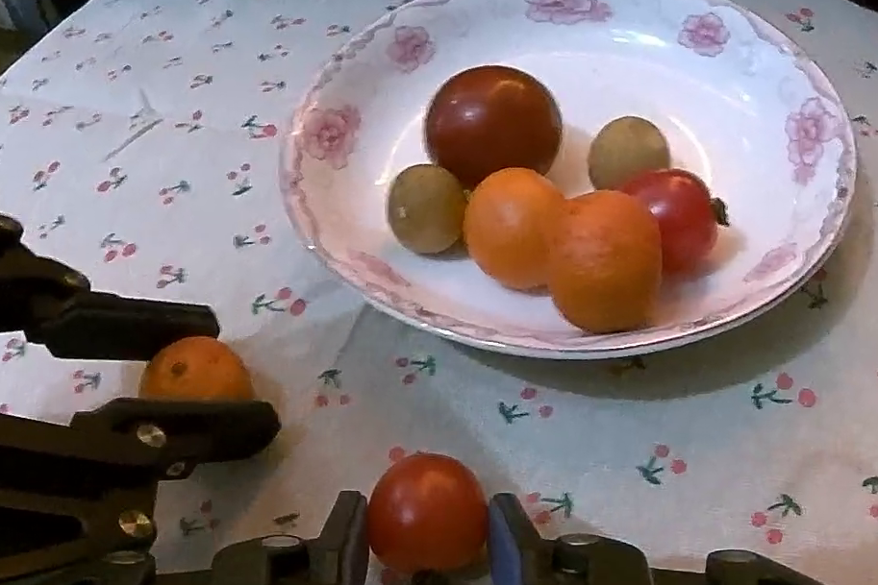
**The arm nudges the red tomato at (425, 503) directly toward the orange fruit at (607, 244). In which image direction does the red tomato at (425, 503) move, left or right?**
Right.

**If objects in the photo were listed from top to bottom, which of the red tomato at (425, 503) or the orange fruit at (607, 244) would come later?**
The red tomato.

